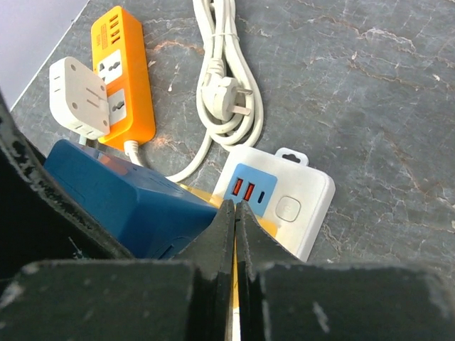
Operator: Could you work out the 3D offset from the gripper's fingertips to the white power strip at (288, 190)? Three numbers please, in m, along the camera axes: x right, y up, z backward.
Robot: (0.034, 0.004, -0.055)
